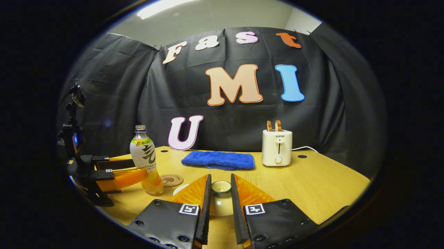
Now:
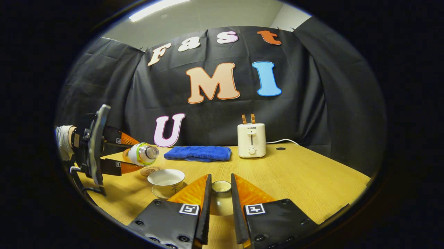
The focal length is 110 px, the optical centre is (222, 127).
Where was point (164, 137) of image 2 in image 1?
[180, 139]
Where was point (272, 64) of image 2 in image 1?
[294, 68]
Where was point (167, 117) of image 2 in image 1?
[183, 119]
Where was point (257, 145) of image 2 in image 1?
[284, 154]
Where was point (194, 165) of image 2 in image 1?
[216, 173]
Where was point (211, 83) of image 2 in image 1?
[233, 85]
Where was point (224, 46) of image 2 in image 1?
[244, 46]
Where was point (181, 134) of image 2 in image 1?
[198, 137]
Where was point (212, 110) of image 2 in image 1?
[232, 113]
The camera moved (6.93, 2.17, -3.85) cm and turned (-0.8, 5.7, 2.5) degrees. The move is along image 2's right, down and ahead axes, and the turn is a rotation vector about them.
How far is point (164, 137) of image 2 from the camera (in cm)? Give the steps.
In image 1: (180, 139)
Lens distortion: too large to triangulate
Estimated depth ≈ 86.6 cm
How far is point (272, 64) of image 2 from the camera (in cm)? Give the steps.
In image 1: (294, 68)
Lens distortion: too large to triangulate
Estimated depth ≈ 65.1 cm
